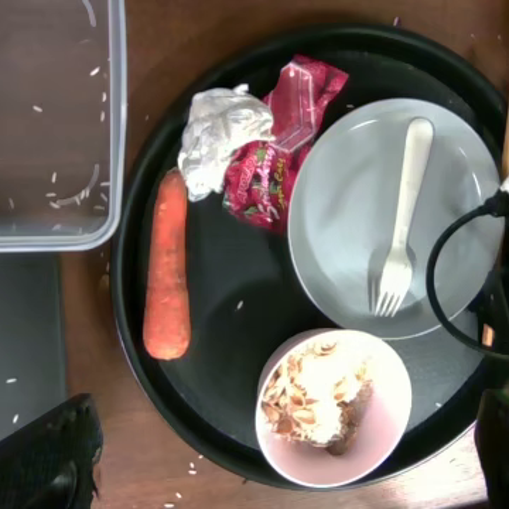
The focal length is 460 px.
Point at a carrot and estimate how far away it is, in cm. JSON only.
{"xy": [167, 313], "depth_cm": 31.5}
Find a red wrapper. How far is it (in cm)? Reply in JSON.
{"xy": [260, 176], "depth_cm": 33.6}
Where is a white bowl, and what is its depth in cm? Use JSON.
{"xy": [317, 468], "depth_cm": 34.4}
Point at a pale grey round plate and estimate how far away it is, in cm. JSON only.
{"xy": [342, 205], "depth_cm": 36.2}
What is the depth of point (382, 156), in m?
0.365
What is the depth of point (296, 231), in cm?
35.0
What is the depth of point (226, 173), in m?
0.328
